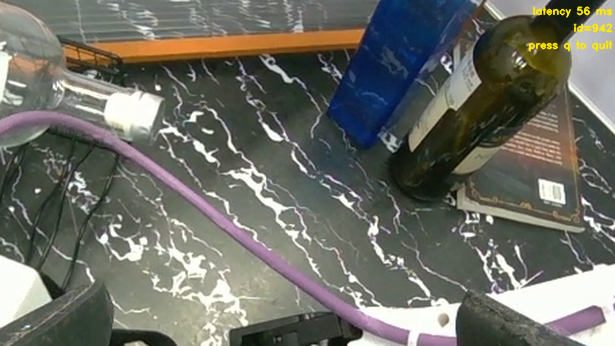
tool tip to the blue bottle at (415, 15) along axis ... 33.4cm
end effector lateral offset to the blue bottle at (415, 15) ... 10.2cm right
